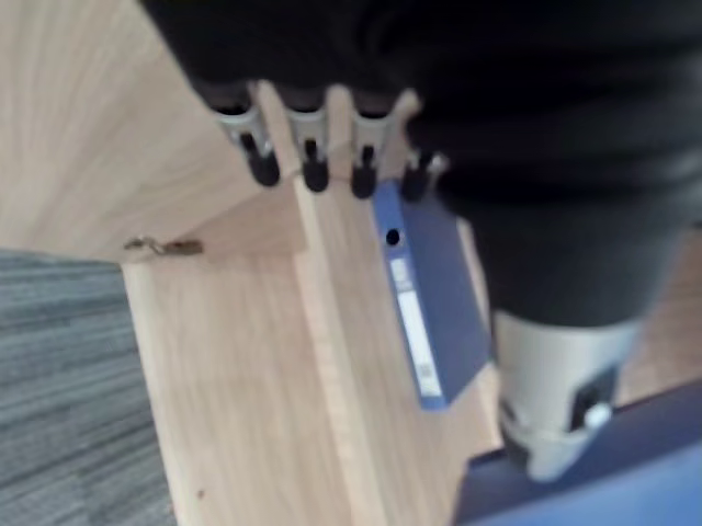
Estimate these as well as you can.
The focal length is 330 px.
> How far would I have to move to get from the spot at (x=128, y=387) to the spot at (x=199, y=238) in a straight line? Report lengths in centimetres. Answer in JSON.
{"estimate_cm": 30.8}
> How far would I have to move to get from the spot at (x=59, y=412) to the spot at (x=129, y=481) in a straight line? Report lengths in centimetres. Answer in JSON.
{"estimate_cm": 16.4}
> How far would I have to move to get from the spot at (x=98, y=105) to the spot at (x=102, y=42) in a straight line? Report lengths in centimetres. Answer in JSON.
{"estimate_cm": 5.6}
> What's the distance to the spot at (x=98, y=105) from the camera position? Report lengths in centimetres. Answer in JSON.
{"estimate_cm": 20.7}
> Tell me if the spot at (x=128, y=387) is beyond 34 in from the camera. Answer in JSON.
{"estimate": false}
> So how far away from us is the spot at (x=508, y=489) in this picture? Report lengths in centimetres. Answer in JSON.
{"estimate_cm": 11.1}
